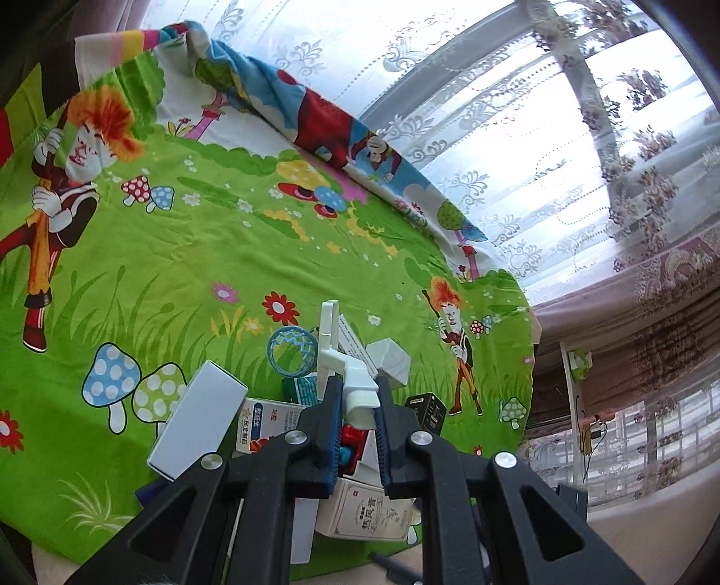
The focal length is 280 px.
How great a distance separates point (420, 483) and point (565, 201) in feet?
2.803

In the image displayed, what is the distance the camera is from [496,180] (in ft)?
1.846

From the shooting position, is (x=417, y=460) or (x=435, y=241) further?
(x=435, y=241)

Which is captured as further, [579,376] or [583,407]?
[583,407]

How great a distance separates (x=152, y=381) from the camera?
0.164m

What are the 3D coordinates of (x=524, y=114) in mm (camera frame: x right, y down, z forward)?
(374, -438, 412)

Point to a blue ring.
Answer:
(290, 351)

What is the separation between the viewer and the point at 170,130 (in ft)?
0.769

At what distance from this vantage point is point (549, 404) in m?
1.339

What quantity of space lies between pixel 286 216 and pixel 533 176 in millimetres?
620

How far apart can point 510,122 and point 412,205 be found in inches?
12.56

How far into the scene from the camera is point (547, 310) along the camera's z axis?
0.905 metres

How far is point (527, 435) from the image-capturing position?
4.679 feet

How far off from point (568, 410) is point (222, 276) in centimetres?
171.5

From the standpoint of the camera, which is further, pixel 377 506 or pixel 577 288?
pixel 577 288

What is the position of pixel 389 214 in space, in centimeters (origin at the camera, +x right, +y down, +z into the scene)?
(6.1, -17.6, 47.9)

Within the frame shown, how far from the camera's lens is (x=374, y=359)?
28.8cm

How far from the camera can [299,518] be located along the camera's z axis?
165 mm
